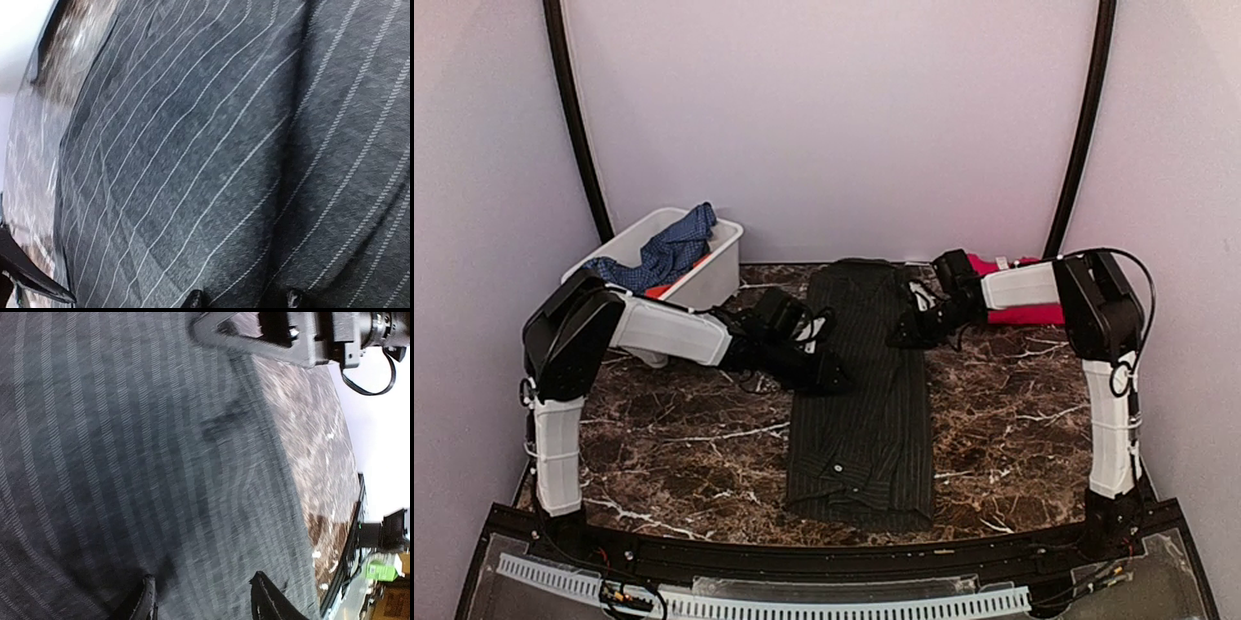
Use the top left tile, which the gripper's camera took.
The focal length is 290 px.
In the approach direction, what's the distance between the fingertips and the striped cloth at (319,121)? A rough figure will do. 0.03 metres
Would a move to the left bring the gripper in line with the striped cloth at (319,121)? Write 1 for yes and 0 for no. 0
